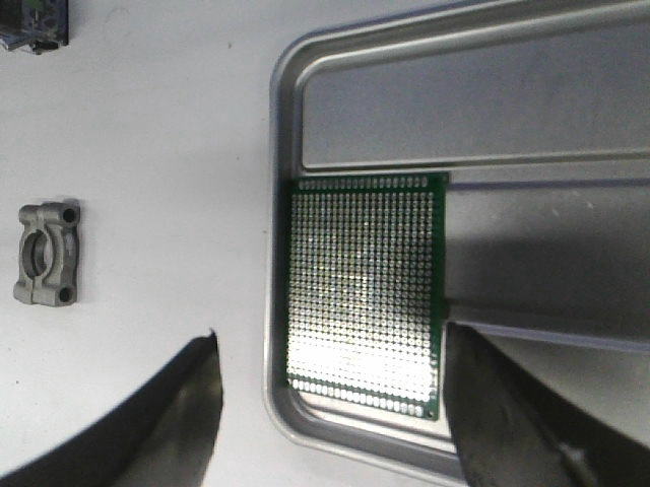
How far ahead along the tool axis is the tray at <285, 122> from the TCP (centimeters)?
9.2
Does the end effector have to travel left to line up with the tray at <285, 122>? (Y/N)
Y
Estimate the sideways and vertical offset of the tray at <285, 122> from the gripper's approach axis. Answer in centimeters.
1.7 to the left and 4.4 up
